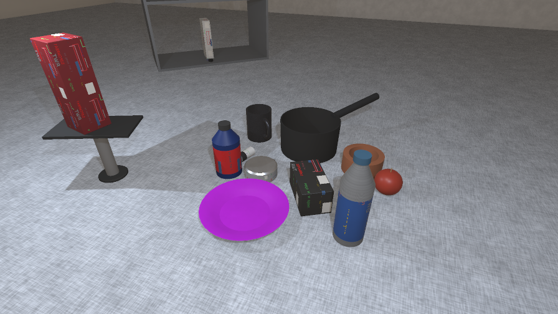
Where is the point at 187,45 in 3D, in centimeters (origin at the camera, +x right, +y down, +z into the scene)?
(-58.5, -71.3, 193.4)

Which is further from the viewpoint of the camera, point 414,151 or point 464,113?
point 464,113

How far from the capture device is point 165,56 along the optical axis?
168.3cm

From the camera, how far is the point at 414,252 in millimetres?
584

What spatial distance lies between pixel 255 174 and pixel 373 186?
0.306m

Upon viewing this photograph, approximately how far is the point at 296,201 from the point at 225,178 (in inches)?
7.96

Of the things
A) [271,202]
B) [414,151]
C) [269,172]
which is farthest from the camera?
[414,151]

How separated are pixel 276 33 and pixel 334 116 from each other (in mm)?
1589

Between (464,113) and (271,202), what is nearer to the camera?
(271,202)

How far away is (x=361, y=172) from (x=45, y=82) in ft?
4.954

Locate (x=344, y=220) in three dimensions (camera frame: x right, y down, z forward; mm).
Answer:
(122, 118, 562)

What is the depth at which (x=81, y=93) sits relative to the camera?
0.635 meters

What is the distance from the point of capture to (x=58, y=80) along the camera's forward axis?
1.999 ft

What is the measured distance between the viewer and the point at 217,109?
3.702 feet

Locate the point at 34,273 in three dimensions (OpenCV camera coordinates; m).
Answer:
(-0.438, 0.209, 0.541)

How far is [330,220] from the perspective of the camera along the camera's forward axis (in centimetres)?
65.3

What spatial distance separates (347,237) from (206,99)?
0.848 m

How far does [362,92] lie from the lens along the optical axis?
1.275 m

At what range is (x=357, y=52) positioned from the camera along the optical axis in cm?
180.9

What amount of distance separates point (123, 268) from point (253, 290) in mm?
244

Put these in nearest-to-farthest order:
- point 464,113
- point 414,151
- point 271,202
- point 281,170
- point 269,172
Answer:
point 271,202 < point 269,172 < point 281,170 < point 414,151 < point 464,113

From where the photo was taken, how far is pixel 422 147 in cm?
90.7
